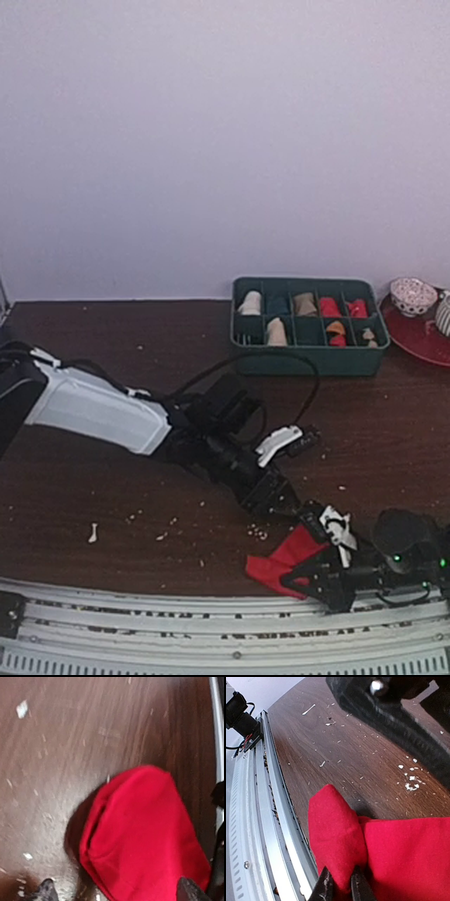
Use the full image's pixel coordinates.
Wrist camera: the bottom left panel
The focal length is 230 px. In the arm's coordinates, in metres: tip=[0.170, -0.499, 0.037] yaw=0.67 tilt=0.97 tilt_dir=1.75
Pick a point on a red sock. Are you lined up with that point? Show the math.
Red sock: at (143, 847)
Where the gripper would land if lowered straight down: (89, 883)
Gap right in the image ~ 0.033 m
Gap up in the image ~ 0.021 m
Image right, in the arm's axes = (cos(yaw), sin(yaw)) = (cos(0.67), sin(0.67)) = (0.784, 0.621)
Image up, in the arm's axes = (-sin(yaw), cos(yaw)) = (-0.621, 0.784)
Move = gap right * image right + gap up * image up = 0.033 * (0.784, 0.621) + 0.021 * (-0.621, 0.784) = (0.013, 0.037) m
Target = tip + move = (0.170, -0.499) + (0.013, 0.037) = (0.183, -0.462) m
Length of the move = sqrt(0.013**2 + 0.037**2) = 0.039 m
Lined up (within 0.02 m)? 0.039 >= 0.02, so no
